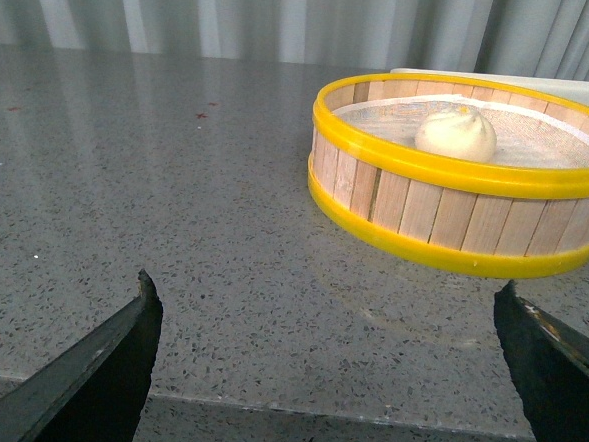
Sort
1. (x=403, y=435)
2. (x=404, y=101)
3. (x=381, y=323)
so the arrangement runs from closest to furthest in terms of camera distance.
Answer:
(x=403, y=435) < (x=381, y=323) < (x=404, y=101)

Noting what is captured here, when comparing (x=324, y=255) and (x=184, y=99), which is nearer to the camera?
(x=324, y=255)

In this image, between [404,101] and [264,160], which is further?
[404,101]

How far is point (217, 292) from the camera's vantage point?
8.24 inches

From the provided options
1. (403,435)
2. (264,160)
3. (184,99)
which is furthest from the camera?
(184,99)

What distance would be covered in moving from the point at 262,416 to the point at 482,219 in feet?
0.491

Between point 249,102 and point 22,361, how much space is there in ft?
1.357

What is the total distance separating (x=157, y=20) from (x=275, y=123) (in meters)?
0.448

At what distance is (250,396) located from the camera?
0.525 feet

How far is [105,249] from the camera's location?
0.775 feet

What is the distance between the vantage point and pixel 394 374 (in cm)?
17.3

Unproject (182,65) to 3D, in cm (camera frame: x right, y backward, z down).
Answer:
(-20.2, -71.2, -28.0)

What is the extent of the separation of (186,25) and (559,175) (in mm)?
722

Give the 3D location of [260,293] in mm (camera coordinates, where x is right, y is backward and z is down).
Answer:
(-18, -211, 38)

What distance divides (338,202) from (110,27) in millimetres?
719

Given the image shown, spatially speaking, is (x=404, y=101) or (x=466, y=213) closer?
(x=466, y=213)

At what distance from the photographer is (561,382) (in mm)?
79

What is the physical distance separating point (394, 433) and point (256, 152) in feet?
0.900

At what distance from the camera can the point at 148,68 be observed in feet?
2.211

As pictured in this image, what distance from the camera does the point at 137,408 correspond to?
3.41 inches

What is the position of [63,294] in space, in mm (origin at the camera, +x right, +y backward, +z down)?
(-119, -202, 38)

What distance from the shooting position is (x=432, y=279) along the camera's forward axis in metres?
0.228

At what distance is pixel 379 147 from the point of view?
0.223 m
